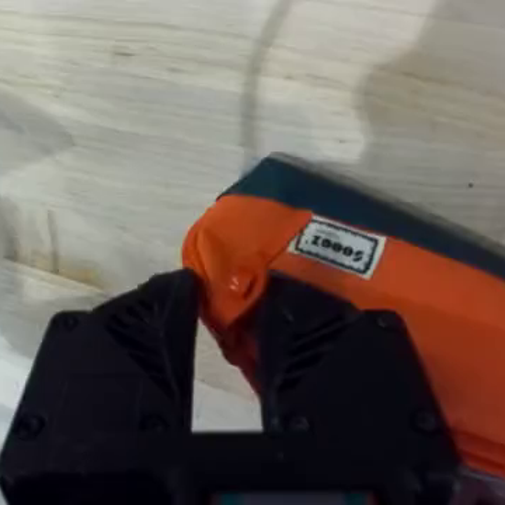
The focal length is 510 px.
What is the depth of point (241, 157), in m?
0.26
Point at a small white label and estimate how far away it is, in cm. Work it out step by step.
Location: (330, 243)
Edges: (301, 231), (379, 259)
Apparent size = √((379 − 301)² + (259 − 231)²) = 83 px
Actual size ≈ 3.5 cm
Depth = focal length × actual size ÷ apparent size = 510 × 3.5 ÷ 83 = 21.5 cm
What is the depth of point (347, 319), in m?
0.14
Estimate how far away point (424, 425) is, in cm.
10.7
